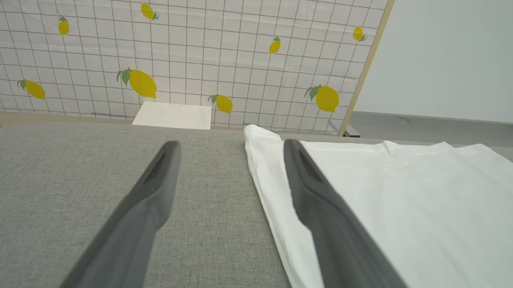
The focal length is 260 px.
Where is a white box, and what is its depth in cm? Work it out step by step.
Pixel: (173, 115)
Edge pixels: (137, 112), (211, 118)
Span in the image = √((211 − 137)² + (118 − 112)²) = 74 px
Physical span ≈ 22.4 cm
Depth = focal length × physical span / span in the image = 260 × 22.4 / 74 = 78.7 cm
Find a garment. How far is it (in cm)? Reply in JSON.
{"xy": [414, 225], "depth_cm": 22.5}
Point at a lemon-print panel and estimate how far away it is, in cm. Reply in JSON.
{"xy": [148, 27], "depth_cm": 72.5}
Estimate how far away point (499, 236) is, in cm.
22.1
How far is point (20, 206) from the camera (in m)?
0.218
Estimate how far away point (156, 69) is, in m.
0.792
